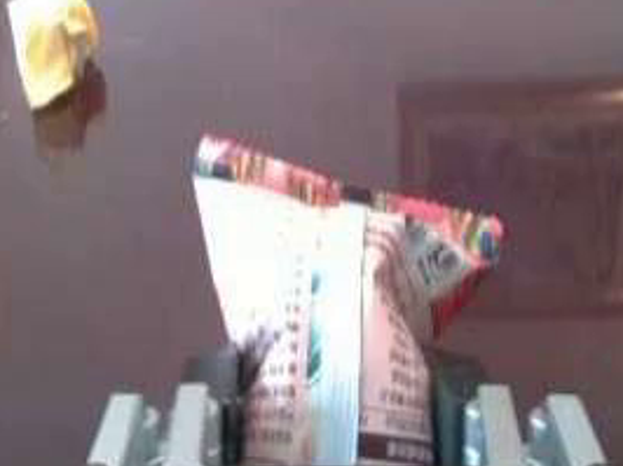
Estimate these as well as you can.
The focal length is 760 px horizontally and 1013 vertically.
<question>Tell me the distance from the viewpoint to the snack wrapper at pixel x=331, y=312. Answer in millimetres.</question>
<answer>193 millimetres</answer>
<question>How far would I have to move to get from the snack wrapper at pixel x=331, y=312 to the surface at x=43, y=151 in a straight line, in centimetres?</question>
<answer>23 centimetres</answer>
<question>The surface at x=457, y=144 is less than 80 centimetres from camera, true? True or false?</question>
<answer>True</answer>
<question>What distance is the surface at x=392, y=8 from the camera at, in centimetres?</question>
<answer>46 centimetres</answer>
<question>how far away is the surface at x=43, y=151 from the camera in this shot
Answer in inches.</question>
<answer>15 inches</answer>
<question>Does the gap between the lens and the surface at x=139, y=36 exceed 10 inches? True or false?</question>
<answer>True</answer>
